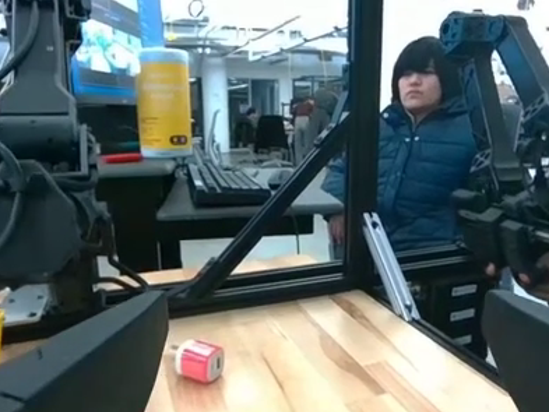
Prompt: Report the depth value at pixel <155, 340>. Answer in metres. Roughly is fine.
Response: 0.10 m

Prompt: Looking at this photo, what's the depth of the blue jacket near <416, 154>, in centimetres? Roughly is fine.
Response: 131 cm

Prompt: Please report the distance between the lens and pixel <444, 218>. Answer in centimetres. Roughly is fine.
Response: 130 cm

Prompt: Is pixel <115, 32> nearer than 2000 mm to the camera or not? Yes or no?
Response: yes

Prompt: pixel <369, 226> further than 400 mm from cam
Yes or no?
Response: yes

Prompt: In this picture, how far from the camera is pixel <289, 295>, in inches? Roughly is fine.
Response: 23 in

